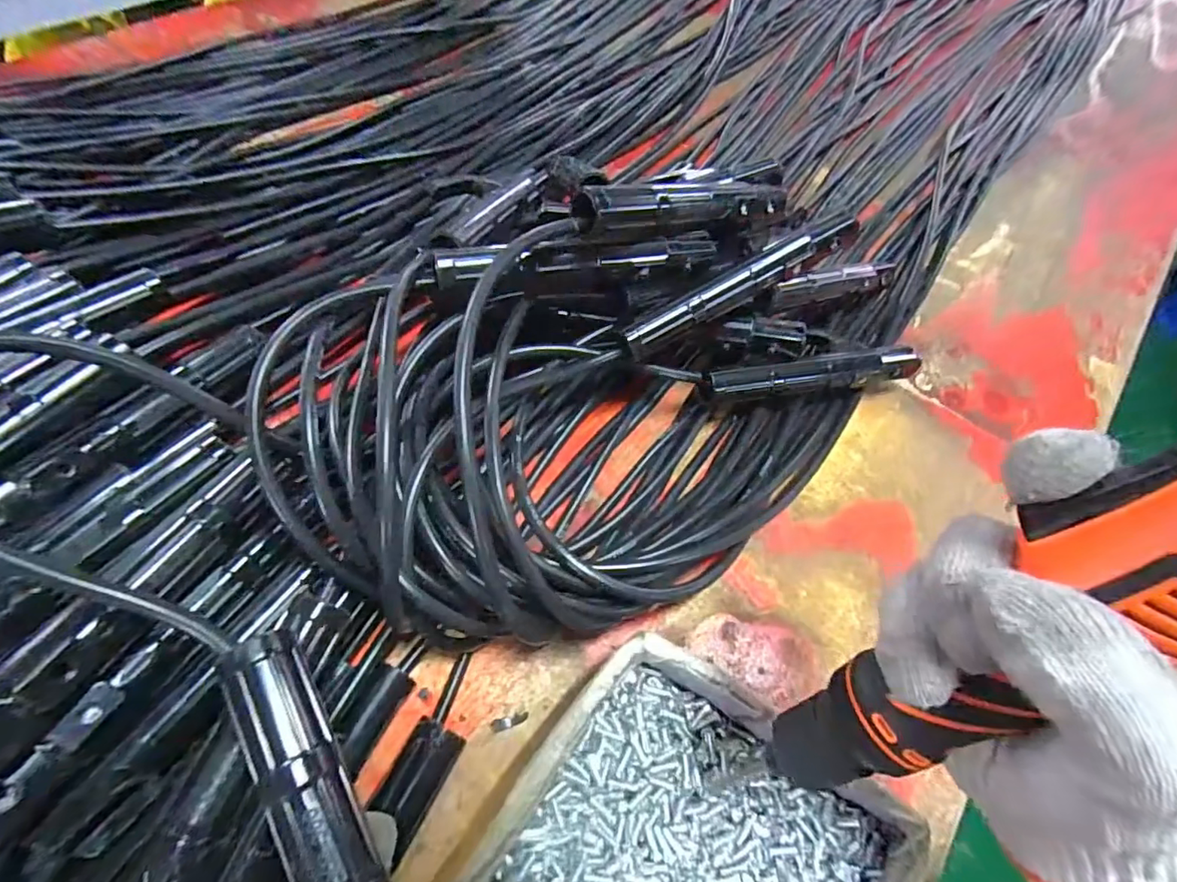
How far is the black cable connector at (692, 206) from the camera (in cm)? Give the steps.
Edge pixels: (571, 211), (786, 200)
True size ≈ 15.0 cm
Size in the image = √((786 − 571)² + (211 − 200)²) = 215 px
Focal length ≈ 540 px
Distance from the camera = focal length × true size / size in the image = 540 × 15.0 / 215 = 37.7 cm
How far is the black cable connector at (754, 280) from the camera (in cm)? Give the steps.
Edge pixels: (623, 352), (855, 218)
True size ≈ 19.5 cm
Size in the image = √((855 − 623)² + (352 − 218)²) = 268 px
Distance from the camera = focal length × true size / size in the image = 540 × 19.5 / 268 = 39.3 cm
